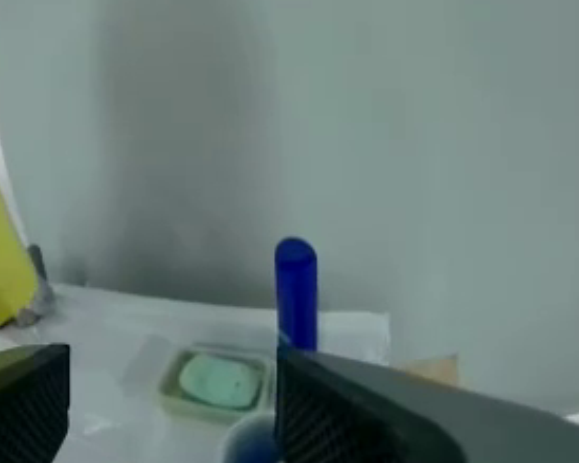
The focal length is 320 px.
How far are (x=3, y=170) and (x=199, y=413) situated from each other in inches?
25.90

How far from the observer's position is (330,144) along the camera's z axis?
0.43 m

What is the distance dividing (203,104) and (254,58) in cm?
9.6

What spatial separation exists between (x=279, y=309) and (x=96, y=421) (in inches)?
10.61

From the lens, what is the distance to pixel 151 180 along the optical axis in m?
0.48

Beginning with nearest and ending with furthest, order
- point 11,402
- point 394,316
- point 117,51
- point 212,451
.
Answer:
point 11,402 → point 212,451 → point 117,51 → point 394,316

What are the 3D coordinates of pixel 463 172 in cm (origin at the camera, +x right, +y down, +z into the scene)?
(23.2, -7.1, 42.6)

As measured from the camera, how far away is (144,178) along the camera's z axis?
476 millimetres

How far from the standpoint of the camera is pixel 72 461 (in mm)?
271

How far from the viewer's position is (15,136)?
47.0 cm

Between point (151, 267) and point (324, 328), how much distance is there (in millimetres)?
343

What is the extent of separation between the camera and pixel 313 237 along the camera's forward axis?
49.0 cm

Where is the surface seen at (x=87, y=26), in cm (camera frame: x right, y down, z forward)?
(-29.7, -32.7, 36.8)

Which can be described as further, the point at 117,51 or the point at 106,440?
the point at 117,51

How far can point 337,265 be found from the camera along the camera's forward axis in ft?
1.66

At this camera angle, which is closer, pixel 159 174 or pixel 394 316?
pixel 159 174

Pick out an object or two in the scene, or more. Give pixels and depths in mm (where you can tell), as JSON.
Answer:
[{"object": "green soap dish", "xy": [220, 381], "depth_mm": 337}, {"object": "small blue cup", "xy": [250, 461]}, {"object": "blue bottle", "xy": [296, 284], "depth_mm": 247}]

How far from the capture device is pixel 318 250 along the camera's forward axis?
1.634 feet
